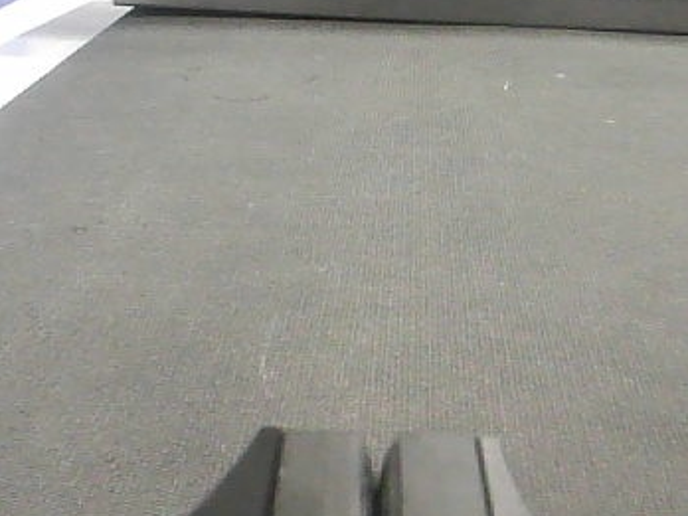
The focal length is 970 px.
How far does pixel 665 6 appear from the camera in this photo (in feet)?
3.260

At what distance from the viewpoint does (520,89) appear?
78.9 cm

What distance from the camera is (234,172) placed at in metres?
0.608

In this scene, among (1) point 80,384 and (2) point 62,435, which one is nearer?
(2) point 62,435

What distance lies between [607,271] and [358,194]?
0.158 m

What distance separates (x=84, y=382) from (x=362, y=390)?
0.358 feet

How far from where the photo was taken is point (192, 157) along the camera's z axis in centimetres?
63.4

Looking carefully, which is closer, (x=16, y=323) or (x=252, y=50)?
(x=16, y=323)

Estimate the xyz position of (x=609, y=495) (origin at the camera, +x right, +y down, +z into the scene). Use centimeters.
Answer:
(8.9, 7.9, 32.5)

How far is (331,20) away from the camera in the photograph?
101.3cm

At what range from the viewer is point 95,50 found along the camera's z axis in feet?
2.915

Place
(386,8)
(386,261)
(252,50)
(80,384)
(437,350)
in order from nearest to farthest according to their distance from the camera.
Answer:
1. (80,384)
2. (437,350)
3. (386,261)
4. (252,50)
5. (386,8)

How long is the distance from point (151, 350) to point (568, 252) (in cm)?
22.7

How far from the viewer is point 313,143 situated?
0.663 meters

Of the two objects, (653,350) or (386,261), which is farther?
(386,261)

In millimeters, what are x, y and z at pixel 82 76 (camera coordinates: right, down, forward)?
(-214, -148, 810)

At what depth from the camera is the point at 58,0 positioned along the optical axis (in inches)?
47.44

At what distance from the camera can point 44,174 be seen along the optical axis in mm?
600

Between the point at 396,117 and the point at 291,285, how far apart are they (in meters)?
0.286

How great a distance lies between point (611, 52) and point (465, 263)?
1.627 ft

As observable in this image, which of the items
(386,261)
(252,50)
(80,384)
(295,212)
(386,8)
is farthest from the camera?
(386,8)

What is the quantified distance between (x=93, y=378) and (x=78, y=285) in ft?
0.287

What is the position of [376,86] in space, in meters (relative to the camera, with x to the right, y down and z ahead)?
(0.026, -0.138, 0.791)
